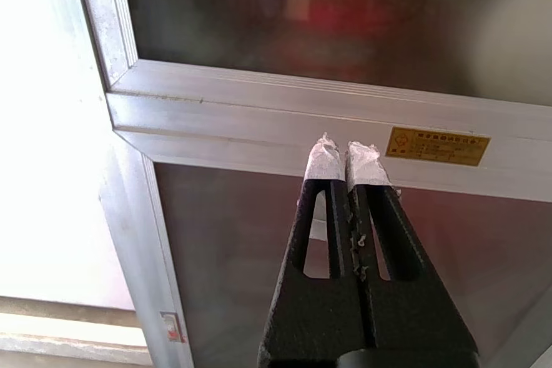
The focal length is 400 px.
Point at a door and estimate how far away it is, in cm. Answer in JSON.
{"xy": [345, 12], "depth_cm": 31.5}
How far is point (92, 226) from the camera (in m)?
0.812
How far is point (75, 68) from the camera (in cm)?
34.3
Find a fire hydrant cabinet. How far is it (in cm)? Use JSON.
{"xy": [119, 207], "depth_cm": 45.0}
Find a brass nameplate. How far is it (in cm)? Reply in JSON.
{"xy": [438, 146], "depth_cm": 37.1}
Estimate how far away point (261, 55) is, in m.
0.337
